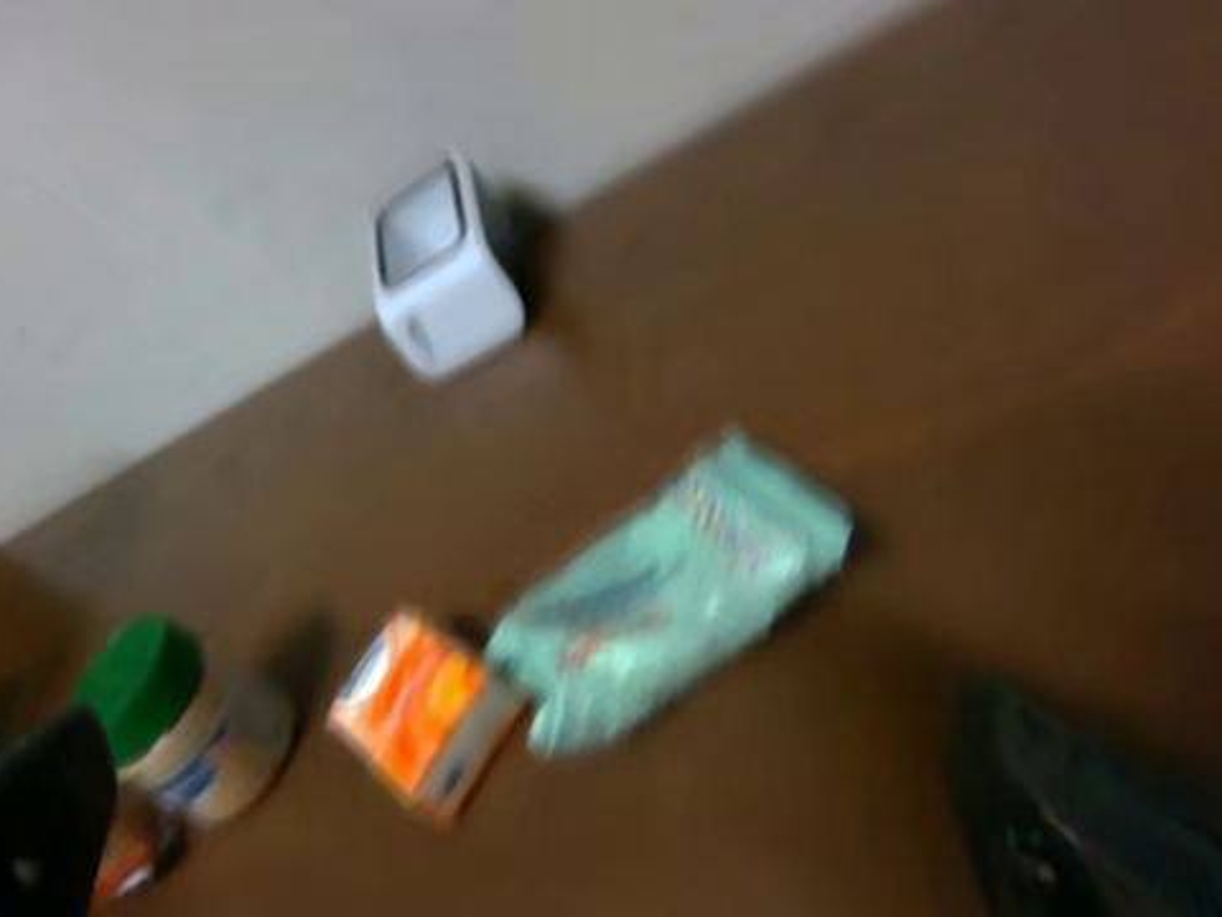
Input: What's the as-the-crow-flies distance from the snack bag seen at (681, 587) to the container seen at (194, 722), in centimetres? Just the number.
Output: 22.0
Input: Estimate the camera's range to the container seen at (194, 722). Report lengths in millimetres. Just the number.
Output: 354
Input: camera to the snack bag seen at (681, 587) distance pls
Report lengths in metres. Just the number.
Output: 0.272
